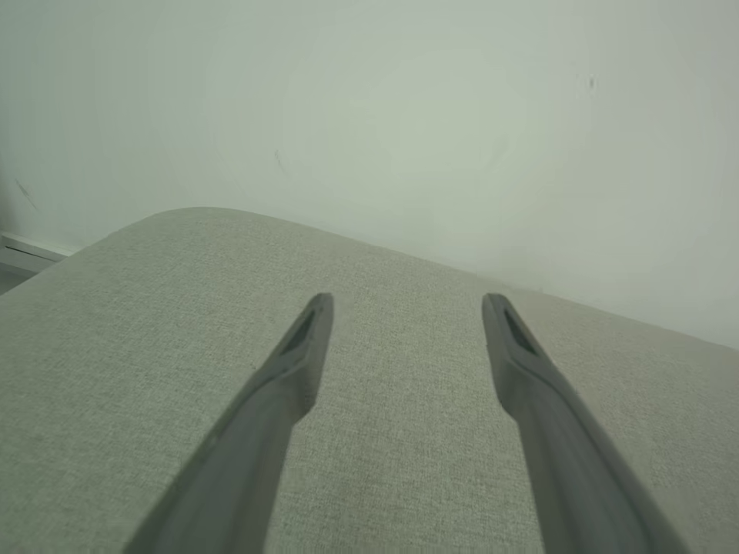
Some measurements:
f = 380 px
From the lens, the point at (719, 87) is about 41 centimeters away.
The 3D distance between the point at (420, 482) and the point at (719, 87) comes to 58 centimeters.
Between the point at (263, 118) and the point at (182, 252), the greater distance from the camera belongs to the point at (263, 118).
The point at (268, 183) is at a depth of 60 centimeters.
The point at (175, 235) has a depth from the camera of 39 centimeters.
